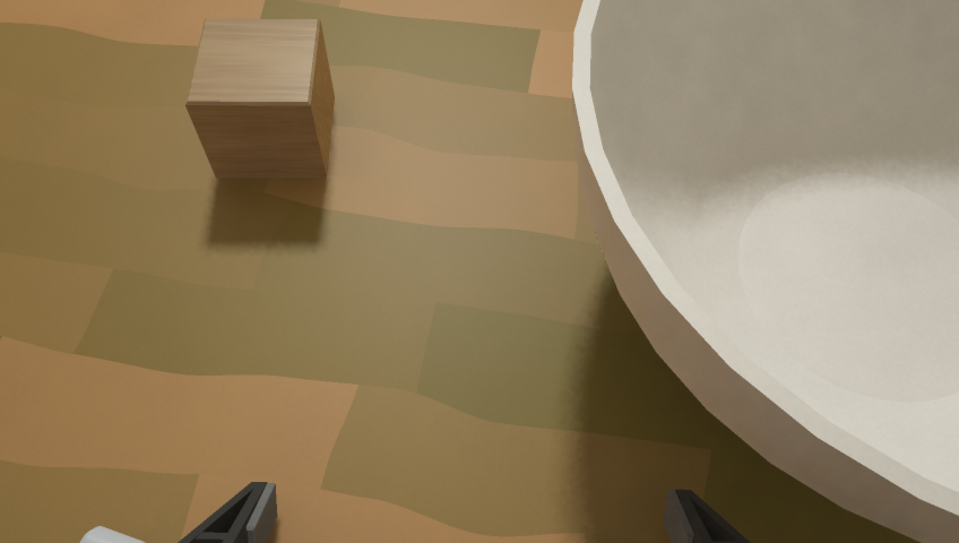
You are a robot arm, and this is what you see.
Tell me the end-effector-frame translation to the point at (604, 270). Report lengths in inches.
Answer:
right by 1.2, up by 1.4 and forward by 1.8
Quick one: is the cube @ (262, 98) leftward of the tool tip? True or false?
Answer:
True
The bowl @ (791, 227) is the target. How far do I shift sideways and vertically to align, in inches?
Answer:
right by 3.1 and up by 1.7
